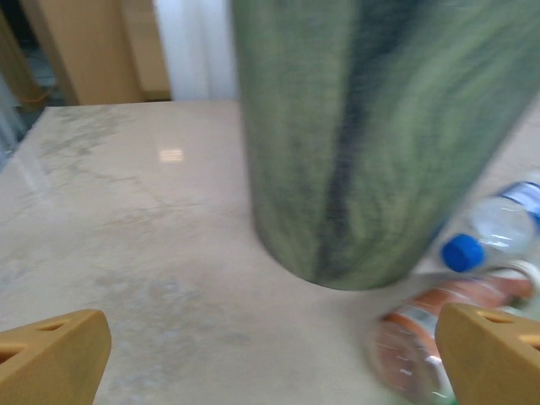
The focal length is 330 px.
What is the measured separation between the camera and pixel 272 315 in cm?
27.1

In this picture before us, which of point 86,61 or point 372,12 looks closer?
point 372,12

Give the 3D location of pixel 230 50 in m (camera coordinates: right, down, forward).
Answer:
(-0.057, -0.240, 0.522)

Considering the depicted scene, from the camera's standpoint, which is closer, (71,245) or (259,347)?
(259,347)

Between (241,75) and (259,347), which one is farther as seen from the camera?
(259,347)

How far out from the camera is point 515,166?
0.42 metres

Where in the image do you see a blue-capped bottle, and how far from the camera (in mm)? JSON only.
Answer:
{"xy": [498, 232], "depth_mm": 282}

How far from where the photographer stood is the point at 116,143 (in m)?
0.45

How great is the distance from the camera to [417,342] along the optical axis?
19.7 centimetres

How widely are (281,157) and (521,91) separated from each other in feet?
0.43

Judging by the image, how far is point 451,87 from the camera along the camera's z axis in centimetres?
14.8

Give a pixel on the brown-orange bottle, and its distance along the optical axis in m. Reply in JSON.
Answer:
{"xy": [415, 327], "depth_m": 0.201}

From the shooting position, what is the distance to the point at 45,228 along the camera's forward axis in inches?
13.22

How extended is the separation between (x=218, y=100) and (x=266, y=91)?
37.8 centimetres

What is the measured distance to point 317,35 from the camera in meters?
0.14

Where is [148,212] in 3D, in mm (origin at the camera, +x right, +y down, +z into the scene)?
(-128, 13, 355)

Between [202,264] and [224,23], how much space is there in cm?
37.9

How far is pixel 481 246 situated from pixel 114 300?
1.035ft

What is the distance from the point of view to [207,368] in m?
0.24
